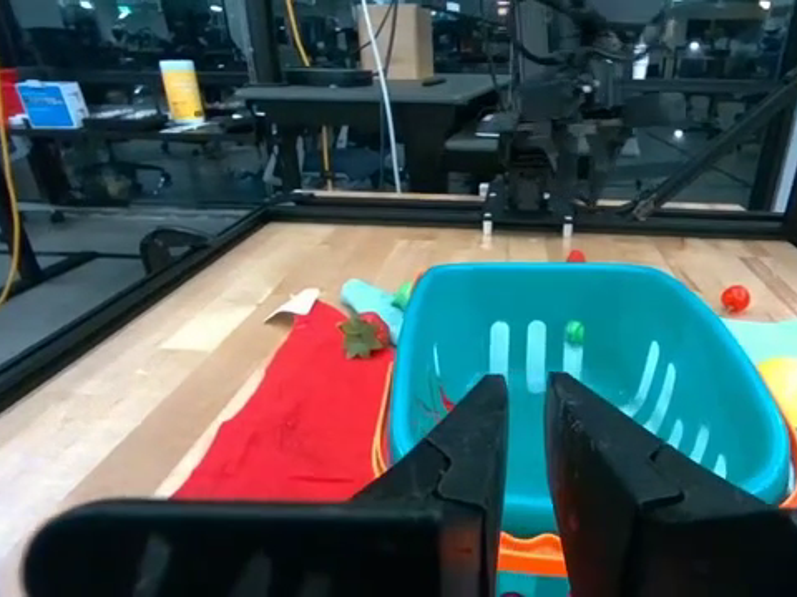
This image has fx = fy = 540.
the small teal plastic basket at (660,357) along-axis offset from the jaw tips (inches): 8
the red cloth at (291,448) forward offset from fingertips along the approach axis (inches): 7
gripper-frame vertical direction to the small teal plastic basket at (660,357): down
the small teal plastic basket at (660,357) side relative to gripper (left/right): right
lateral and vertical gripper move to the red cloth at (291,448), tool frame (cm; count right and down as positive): [-12, 14]
